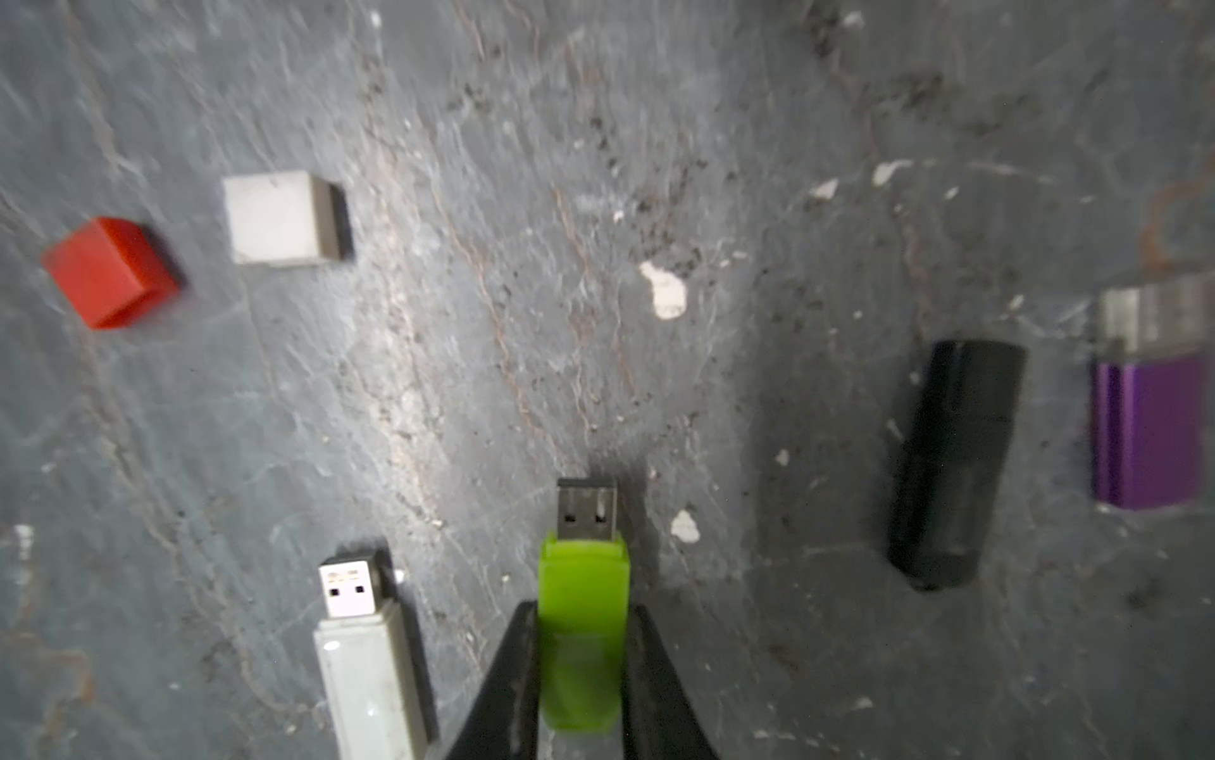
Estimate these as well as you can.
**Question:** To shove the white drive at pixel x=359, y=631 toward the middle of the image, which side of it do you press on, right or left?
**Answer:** Left.

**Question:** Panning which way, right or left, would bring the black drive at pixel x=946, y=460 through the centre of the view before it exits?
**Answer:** Right.

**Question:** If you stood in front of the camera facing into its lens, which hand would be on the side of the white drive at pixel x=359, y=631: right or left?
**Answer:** Right.

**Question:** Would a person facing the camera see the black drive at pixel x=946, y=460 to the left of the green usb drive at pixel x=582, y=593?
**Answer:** Yes.

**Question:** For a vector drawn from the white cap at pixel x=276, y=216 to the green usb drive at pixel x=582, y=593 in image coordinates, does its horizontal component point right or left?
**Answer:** Right.

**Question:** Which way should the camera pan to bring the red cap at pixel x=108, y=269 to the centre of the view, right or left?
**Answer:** Left.

